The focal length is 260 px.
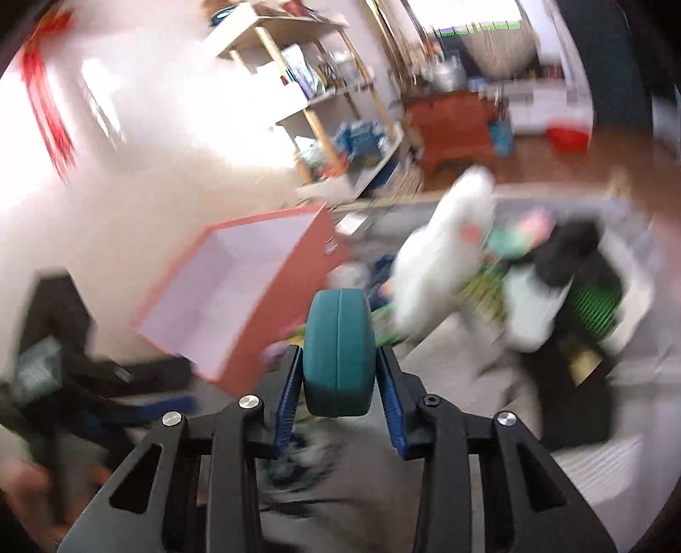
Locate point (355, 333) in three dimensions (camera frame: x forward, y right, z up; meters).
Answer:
(0.100, 0.008, -0.020)

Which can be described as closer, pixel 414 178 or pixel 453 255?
pixel 453 255

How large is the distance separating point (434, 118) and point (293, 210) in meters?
1.173

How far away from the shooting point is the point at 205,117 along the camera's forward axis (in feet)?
1.761

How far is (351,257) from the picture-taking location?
0.466 m

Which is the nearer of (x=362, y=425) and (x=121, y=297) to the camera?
(x=362, y=425)

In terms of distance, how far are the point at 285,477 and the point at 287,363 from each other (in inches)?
9.16

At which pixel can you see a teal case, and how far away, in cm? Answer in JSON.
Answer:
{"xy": [338, 352], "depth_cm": 9.5}

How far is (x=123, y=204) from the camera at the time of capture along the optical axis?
0.405 metres

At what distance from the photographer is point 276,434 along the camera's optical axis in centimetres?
6.8

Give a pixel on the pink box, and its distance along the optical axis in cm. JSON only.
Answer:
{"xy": [238, 294], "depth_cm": 52.2}

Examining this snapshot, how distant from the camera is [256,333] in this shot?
0.297m

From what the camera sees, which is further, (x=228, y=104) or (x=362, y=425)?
(x=228, y=104)

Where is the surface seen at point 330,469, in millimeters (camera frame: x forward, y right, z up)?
(224, -5, -198)

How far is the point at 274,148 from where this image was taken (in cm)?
73.8

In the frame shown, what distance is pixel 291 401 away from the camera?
0.292 feet

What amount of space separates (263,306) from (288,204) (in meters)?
0.573

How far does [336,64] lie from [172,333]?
3.417ft

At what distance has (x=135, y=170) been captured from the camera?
0.416 meters
